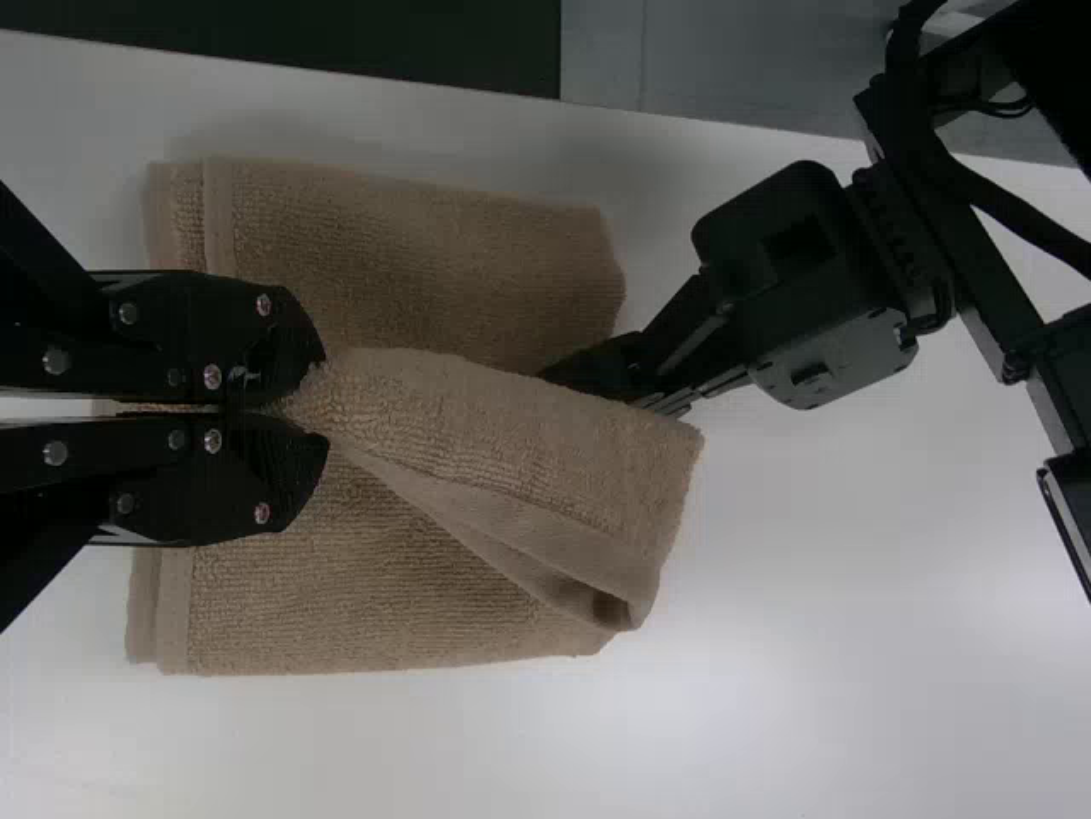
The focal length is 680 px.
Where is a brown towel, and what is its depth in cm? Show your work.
Position in the image: (394, 587)
Endpoints: (408, 667), (429, 185)
Apparent size = √((429 - 408)² + (667 - 185)²) = 482 px
Actual size ≈ 21.3 cm
Depth = focal length × actual size / apparent size = 680 × 21.3 / 482 = 30.0 cm
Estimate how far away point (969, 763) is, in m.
0.484
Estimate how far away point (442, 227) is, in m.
0.287
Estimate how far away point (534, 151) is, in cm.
29.9
